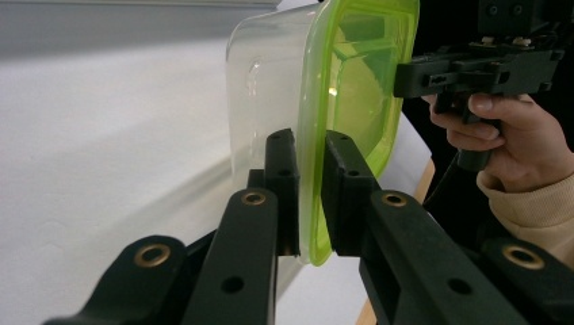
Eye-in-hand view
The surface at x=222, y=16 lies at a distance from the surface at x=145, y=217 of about 22.1 cm.
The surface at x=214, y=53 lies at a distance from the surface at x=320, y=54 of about 19.2 cm.
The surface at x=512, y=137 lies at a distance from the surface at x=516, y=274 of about 24.7 cm.
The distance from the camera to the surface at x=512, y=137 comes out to 24.8 cm.
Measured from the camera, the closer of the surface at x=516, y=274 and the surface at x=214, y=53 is the surface at x=516, y=274.
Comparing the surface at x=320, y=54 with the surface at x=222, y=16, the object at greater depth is the surface at x=222, y=16.
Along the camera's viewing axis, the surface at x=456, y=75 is 20.4 cm out.
